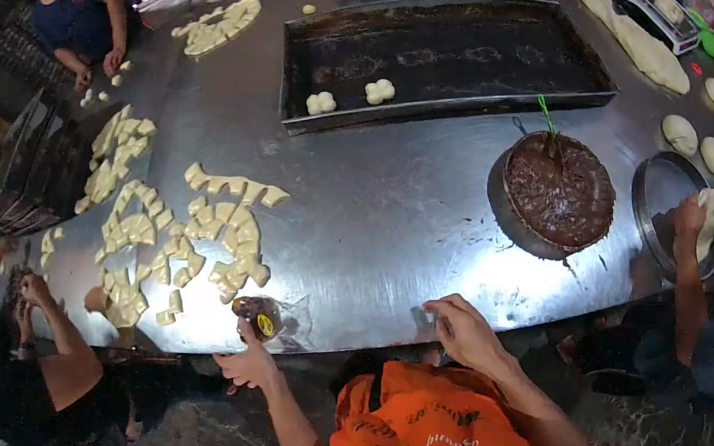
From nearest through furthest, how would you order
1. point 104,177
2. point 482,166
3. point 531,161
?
point 531,161
point 482,166
point 104,177

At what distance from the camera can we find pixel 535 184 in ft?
1.839

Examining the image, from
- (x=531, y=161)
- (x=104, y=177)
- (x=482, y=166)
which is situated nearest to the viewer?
(x=531, y=161)

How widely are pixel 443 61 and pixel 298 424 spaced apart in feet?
2.676

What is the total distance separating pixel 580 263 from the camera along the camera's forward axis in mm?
541

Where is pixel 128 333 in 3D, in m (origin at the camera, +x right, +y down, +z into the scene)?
(-0.552, 0.258, 0.631)

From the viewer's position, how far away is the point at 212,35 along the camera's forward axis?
0.901 meters

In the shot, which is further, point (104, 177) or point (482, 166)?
point (104, 177)

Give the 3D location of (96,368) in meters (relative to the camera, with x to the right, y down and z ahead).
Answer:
(-0.537, 0.286, 0.475)

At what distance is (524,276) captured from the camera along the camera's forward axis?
557 mm

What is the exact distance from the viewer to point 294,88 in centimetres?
76.3

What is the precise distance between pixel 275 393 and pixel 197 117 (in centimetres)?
71.3

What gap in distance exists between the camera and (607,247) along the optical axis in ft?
1.765

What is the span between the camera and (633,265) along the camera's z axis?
52.2 centimetres

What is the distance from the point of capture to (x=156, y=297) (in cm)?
63.9

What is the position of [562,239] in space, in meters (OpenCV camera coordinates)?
(0.376, 0.024, 0.524)

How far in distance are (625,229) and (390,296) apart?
531 mm

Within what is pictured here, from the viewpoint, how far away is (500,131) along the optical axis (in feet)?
2.172

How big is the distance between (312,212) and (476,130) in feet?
1.286

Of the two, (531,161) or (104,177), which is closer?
(531,161)

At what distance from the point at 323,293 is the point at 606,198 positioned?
592 mm

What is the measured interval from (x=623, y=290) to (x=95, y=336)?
1254 millimetres
